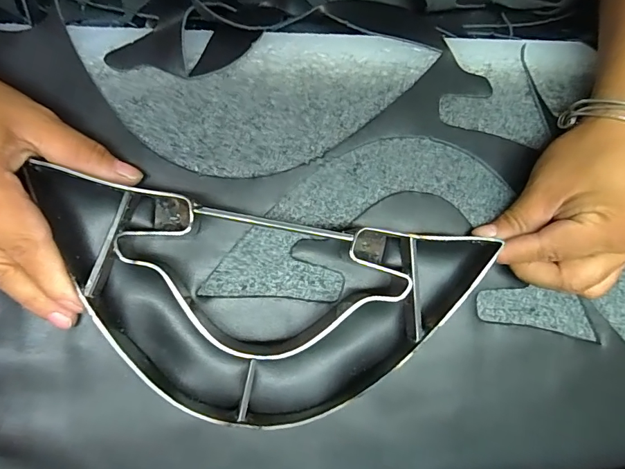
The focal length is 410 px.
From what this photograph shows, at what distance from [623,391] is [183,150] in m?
0.343

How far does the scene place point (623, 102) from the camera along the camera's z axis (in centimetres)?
24.5

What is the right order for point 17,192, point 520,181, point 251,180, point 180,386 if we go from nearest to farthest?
1. point 17,192
2. point 180,386
3. point 251,180
4. point 520,181

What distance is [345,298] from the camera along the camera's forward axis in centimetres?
27.2

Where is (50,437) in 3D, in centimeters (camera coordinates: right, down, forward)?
(-15.2, 11.7, 24.0)

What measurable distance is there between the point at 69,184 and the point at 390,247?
197mm

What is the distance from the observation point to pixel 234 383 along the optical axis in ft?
0.796

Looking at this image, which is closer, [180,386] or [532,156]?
[180,386]

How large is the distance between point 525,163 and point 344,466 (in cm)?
23.8

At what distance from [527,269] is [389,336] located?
100 millimetres

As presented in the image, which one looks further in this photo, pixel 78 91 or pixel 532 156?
pixel 532 156

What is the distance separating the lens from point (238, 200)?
0.262 m

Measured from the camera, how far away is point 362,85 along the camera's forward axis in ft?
0.913

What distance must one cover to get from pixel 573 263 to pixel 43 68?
343mm

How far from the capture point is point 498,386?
28.3 centimetres

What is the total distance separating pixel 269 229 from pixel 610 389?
0.853 ft

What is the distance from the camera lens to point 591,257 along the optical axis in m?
0.242

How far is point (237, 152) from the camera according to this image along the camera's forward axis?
0.870 ft

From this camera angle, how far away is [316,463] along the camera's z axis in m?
0.262

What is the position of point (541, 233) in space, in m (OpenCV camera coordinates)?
(0.140, -0.001, 0.252)

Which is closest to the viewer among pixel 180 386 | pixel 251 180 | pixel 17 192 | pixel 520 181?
pixel 17 192

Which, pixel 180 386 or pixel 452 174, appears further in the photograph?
pixel 452 174

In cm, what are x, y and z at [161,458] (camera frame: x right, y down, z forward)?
(-8.9, 13.1, 24.6)
